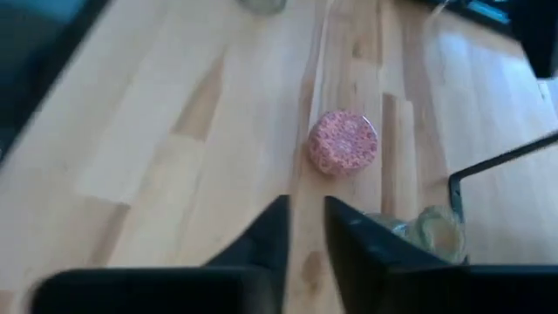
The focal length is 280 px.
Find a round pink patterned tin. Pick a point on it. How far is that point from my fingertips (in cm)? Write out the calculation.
Where the fingertips would meet: at (311, 205), depth: about 10.9 cm
Round pink patterned tin: at (343, 136), depth: about 25.8 cm
Forward = object depth - fingertip depth = 25.8 - 10.9 = 14.9 cm
Right of the fingertips: about 4.4 cm
Down from the fingertips: about -3.8 cm
Total distance = sqrt(forward^2 + right^2 + down^2) = sqrt(14.9^2 + 4.4^2 + (-3.8)^2) = 16.0 cm
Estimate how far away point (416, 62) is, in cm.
37.7
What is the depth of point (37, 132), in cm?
21.2
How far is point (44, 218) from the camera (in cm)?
19.4
